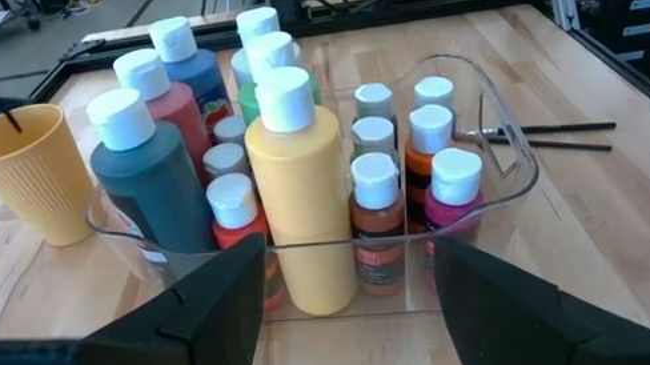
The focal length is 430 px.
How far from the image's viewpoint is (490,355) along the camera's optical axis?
0.265 ft

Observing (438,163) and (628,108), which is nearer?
(438,163)

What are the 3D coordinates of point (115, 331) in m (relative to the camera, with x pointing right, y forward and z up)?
(-0.030, 0.060, -0.021)

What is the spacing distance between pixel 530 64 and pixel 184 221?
0.454 meters

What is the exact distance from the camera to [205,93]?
0.988ft

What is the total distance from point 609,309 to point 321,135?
21.6cm

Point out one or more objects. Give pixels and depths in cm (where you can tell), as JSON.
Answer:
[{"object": "orange cup", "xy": [21, 180], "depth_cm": 32.0}, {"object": "tray", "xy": [508, 161]}]

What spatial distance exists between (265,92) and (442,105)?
136mm

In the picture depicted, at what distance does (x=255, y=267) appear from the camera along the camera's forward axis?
9.1cm

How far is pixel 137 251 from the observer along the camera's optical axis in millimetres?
242

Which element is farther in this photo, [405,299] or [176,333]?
[405,299]

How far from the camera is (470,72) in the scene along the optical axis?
0.516 meters

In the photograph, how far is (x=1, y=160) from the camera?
0.986 ft

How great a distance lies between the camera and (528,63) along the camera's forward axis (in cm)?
51.8

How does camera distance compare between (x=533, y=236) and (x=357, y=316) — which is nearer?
(x=357, y=316)

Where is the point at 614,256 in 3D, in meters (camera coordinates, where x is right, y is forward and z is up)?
(0.200, 0.303, -0.051)

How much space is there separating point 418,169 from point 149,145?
0.159m

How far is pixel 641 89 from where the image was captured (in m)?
0.445
